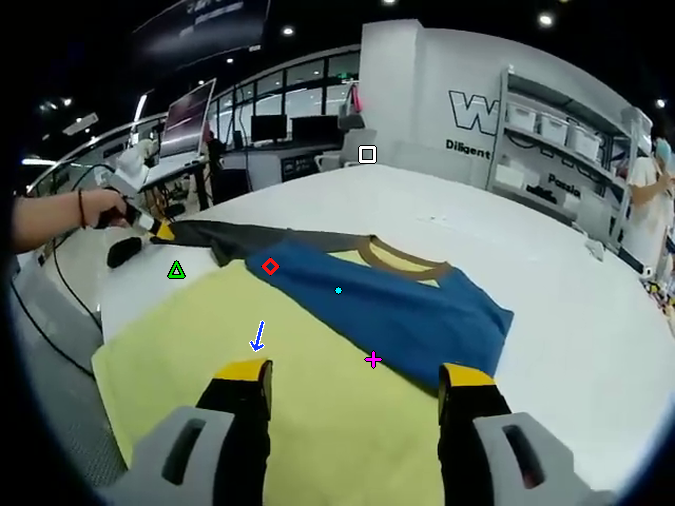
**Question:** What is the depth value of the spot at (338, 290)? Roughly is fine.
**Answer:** 242 mm

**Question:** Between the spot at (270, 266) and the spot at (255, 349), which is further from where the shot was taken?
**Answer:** The spot at (270, 266)

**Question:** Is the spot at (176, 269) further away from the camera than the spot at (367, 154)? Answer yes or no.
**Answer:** No

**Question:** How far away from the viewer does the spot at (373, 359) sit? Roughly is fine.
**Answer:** 174 mm

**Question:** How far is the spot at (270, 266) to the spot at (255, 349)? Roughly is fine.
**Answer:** 120 mm

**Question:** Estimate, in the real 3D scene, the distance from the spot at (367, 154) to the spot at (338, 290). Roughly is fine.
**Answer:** 2103 mm

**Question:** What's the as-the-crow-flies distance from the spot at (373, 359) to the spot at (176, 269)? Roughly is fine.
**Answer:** 305 mm

